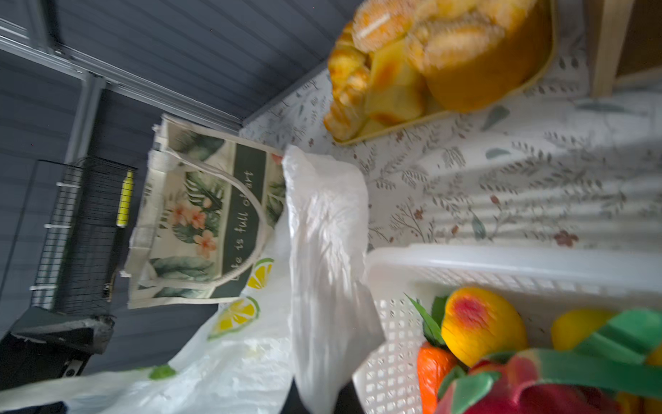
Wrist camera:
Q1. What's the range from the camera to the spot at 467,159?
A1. 29.0cm

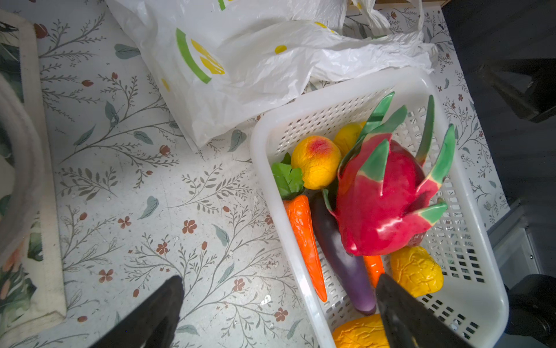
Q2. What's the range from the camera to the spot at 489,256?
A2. 26.2cm

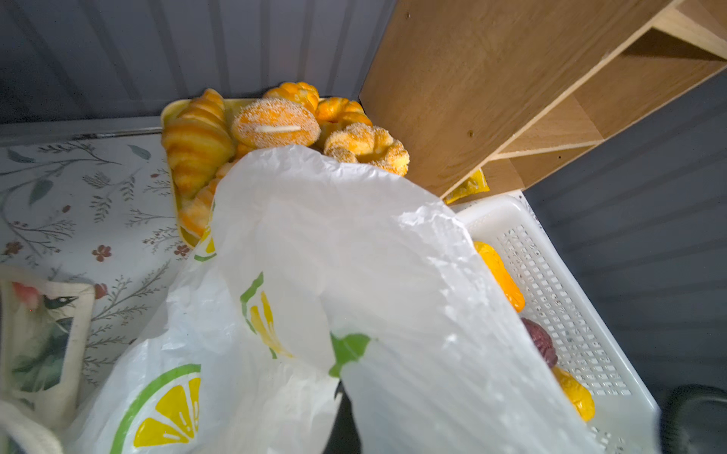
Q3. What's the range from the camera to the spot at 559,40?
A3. 21.8cm

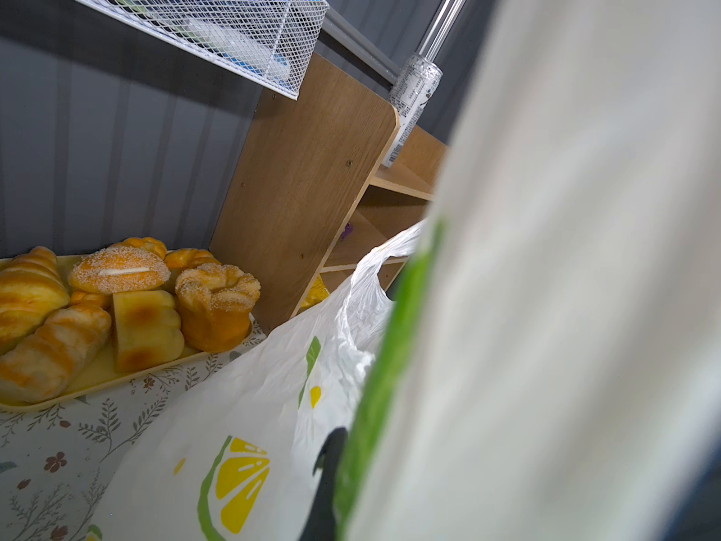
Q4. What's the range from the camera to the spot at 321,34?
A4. 49.5cm

